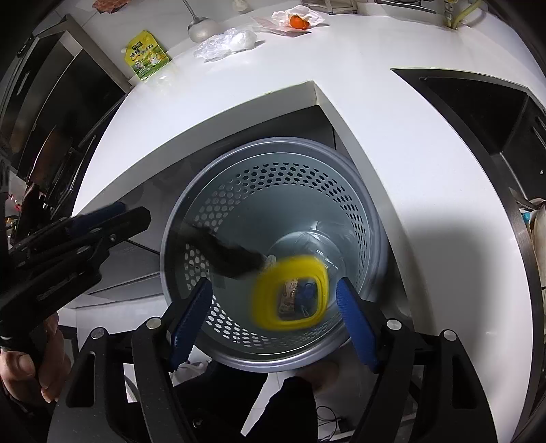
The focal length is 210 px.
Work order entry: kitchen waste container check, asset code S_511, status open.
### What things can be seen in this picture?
Bin, countertop, sink, plastic bag, yellow-green packet, gripper parts

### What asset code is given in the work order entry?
S_511

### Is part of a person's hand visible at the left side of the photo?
Yes, some fingers can be seen at the left edge.

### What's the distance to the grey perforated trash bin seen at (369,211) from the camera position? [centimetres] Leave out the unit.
17.9

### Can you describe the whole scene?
A camera looks down on a kitchen area with a white countertop and a round grey bin with holes in its sides. Black gripper parts reach in from the edges, and a blurry yellow item is over the bin. A dark sink is set into the counter on the right.

